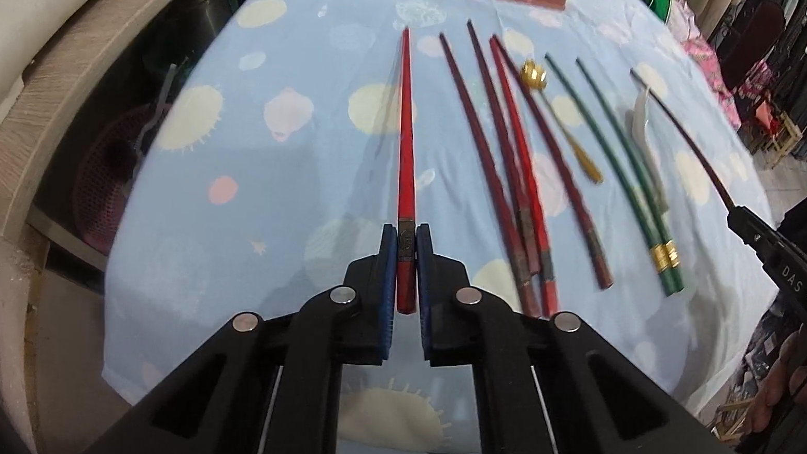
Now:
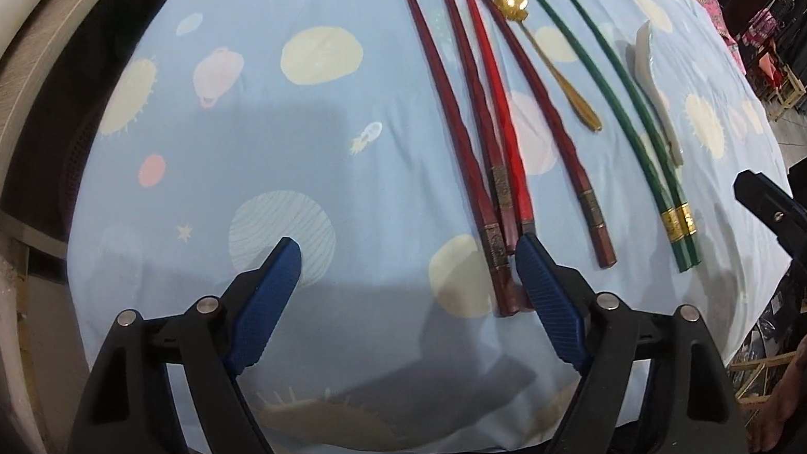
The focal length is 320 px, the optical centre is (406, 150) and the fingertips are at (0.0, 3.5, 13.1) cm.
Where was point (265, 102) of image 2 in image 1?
[335, 143]
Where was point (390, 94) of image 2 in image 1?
[441, 147]
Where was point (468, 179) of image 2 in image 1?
[501, 218]
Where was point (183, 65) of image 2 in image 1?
[250, 98]
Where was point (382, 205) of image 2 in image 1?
[436, 235]
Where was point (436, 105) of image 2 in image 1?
[476, 158]
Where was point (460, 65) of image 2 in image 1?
[494, 127]
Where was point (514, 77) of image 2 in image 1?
[535, 139]
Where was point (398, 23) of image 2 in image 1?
[443, 86]
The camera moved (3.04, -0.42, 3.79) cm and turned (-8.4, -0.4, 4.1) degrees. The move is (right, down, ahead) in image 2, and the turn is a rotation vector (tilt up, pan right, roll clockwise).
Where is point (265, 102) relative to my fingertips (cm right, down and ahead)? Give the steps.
In image 1: (335, 143)
Lens distortion: too large to triangulate
Depth ≈ 15.5 cm
Right of the camera ≈ -7.4 cm
Down from the camera ≈ -2.5 cm
Offset = (right, down, depth) − fingertips = (-7.4, -2.5, 15.5) − (0.0, 3.5, 13.1) = (-7.4, -6.0, 2.4) cm
Between the fingers? no
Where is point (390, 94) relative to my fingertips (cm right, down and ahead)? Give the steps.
In image 1: (441, 147)
Lens distortion: small
With the camera's turn undone = (441, 147) rotated by (8.4, 0.4, -4.1) degrees = (442, 97)
Shift in x = 442 − 390 = 52 px
Pixels from centre = 442 − 406 = 36 px
Depth = (focal length × move right − pixels from centre × move ahead) ÷ shift = (320 × 3.04 − 36 × 3.79) ÷ 52 = (972.8 − 136.44) ÷ 52 = 836.36 ÷ 52 = 16.1 cm
Right of the camera = (x − centre x) × depth ÷ focal length = (390 − 406) × 16.1 ÷ 320 = -0.8 cm
Down from the camera = (y − centre y) × depth ÷ focal length = (94 − 150) × 16.1 ÷ 320 = -2.8 cm
Offset = (right, down, depth) − fingertips = (-0.8, -2.8, 16.1) − (0.0, 3.5, 13.1) = (-0.8, -6.3, 3.0) cm
Between the fingers? no
